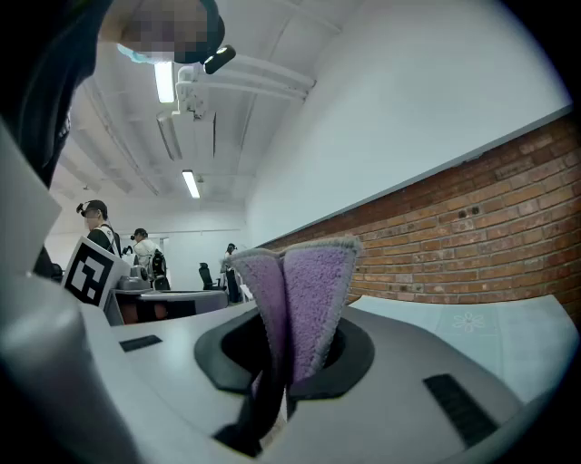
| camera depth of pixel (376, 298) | 796 millimetres |
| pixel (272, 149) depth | 2042 millimetres |
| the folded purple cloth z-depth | 75 millimetres |
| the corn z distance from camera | Corn not visible |
